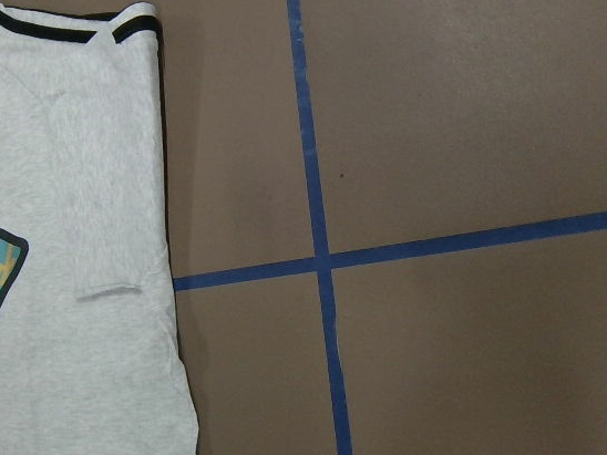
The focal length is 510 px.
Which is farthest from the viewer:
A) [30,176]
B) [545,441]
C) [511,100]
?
[30,176]

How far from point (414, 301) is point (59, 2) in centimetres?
40.8

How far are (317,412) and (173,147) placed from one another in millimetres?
224

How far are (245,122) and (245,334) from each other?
0.510ft

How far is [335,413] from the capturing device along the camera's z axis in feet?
1.091

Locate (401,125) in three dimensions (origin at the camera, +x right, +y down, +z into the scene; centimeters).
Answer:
(6.5, -6.8, 34.2)

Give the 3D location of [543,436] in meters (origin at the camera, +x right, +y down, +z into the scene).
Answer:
(0.136, 0.119, 0.294)

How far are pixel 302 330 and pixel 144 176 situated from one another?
0.554 feet

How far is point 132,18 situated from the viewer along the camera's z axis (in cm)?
39.5

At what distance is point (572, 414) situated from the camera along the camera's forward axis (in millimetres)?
291

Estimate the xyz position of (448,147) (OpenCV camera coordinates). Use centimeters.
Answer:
(9.3, -5.1, 33.1)

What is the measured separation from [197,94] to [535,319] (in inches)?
11.26

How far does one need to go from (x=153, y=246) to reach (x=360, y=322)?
16.2cm

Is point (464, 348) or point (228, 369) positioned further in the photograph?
point (228, 369)

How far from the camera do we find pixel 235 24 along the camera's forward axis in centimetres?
39.5

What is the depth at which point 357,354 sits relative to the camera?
0.333 meters

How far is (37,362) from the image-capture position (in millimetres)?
410

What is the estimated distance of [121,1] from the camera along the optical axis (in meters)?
0.436

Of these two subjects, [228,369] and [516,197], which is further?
[228,369]

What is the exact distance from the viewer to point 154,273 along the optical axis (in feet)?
1.238

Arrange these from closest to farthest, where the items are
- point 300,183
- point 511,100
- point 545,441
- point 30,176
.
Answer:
point 545,441 → point 511,100 → point 300,183 → point 30,176

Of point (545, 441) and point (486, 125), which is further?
point (486, 125)

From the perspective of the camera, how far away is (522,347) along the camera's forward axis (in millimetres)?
303
